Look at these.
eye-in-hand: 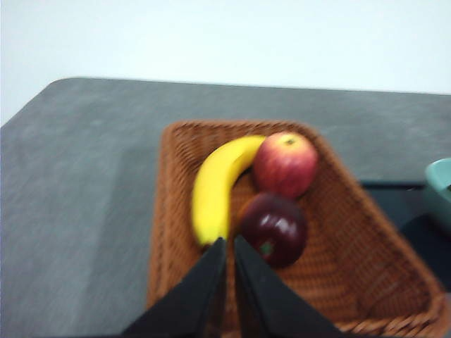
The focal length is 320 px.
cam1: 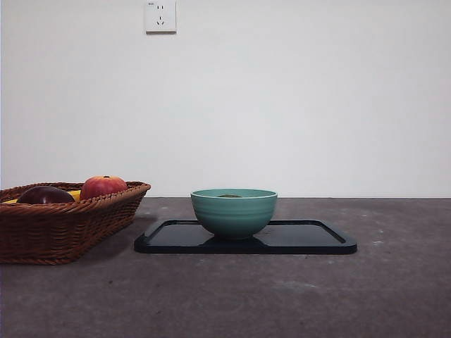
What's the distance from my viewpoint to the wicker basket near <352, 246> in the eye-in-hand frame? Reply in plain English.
The distance between the lens and the wicker basket near <352, 246> in the eye-in-hand frame is 28.7 centimeters.
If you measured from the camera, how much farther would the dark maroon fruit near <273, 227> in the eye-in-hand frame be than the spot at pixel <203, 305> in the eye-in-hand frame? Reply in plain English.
Relative to the spot at pixel <203, 305> in the eye-in-hand frame, the dark maroon fruit near <273, 227> in the eye-in-hand frame is further back by 18.2 centimeters.
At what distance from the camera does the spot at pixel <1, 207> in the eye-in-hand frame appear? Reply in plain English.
Along the camera's viewing axis, the spot at pixel <1, 207> in the eye-in-hand frame is 33.7 centimeters out.
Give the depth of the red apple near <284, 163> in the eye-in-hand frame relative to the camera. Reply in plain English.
Seen from the camera, the red apple near <284, 163> in the eye-in-hand frame lies at a depth of 32.9 centimeters.
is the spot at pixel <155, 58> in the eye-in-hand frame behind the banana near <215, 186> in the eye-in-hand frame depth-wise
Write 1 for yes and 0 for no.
1
